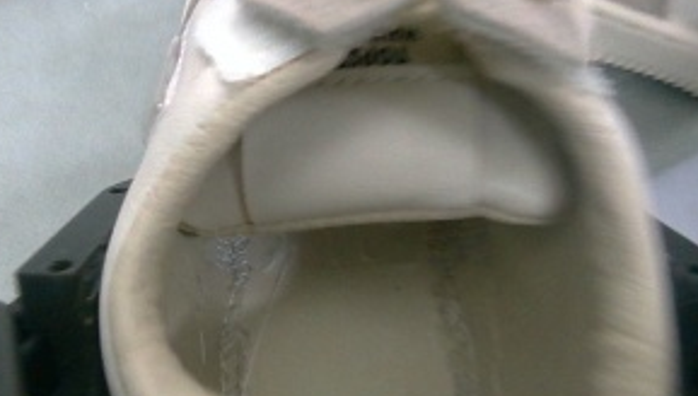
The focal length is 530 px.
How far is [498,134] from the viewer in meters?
0.067

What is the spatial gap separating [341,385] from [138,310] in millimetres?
55

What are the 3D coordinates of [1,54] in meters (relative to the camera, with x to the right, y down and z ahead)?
(-0.088, -0.036, 0.128)

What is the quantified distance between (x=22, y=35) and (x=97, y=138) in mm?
36

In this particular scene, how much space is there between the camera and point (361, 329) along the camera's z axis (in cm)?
11.0

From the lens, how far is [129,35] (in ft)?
0.447

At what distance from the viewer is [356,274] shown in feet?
0.370

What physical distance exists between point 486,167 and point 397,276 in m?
0.050

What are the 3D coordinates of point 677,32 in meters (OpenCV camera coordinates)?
(0.096, -0.048, 0.160)

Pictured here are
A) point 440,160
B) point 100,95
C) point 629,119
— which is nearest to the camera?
point 440,160

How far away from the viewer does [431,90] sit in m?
0.068

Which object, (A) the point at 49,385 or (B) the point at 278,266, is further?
(B) the point at 278,266

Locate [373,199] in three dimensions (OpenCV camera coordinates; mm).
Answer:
(3, 0, 69)

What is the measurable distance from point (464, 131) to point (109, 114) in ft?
0.315

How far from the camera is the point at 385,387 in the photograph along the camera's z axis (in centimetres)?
10.6

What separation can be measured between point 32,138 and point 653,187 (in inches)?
6.41

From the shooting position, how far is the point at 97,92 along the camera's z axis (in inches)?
5.09

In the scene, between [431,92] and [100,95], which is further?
[100,95]

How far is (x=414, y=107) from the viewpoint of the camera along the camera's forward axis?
0.068 m

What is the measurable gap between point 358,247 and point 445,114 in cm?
5.1

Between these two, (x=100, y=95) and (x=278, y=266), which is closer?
(x=278, y=266)

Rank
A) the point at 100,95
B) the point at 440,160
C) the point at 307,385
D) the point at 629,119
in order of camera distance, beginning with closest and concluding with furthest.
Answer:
the point at 440,160 < the point at 307,385 < the point at 100,95 < the point at 629,119

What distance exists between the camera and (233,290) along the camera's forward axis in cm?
10.1
